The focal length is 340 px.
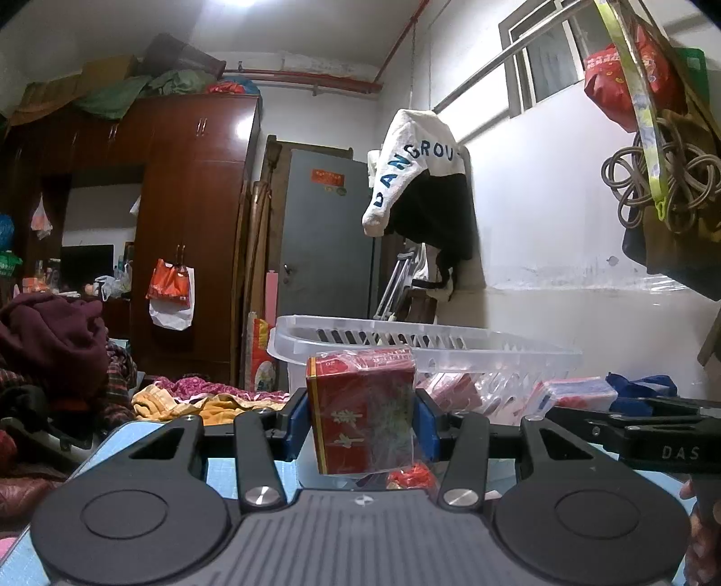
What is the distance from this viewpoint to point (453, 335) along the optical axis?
0.426 meters

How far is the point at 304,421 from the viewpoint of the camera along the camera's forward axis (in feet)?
0.411

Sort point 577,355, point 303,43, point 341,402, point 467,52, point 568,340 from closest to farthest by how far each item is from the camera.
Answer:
point 341,402 < point 577,355 < point 568,340 < point 467,52 < point 303,43

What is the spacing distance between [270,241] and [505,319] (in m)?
2.053

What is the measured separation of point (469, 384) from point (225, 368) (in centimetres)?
223.5

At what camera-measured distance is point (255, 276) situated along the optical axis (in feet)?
8.238

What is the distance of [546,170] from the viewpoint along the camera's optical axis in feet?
2.976

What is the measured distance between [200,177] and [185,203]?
0.703 feet

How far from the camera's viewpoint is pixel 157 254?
2012 mm

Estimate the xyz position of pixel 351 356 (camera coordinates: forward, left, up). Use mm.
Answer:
(147, 4, -16)

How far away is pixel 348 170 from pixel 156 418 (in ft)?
7.885

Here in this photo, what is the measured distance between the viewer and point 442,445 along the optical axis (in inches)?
4.01

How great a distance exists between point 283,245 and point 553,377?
2507 mm

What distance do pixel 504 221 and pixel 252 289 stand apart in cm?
193.2

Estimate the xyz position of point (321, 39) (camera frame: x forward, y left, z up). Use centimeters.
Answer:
(217.2, 34.2, 247.5)

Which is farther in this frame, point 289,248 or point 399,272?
point 289,248

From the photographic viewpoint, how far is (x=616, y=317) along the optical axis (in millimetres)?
668

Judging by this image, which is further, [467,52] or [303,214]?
[303,214]

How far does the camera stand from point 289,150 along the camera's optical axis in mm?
2614

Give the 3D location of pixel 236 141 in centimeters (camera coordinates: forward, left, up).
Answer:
(206.6, 89.5, 129.0)

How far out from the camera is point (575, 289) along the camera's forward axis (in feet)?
2.673

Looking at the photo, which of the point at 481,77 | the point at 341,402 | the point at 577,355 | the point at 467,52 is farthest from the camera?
the point at 467,52

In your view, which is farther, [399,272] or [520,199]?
[399,272]
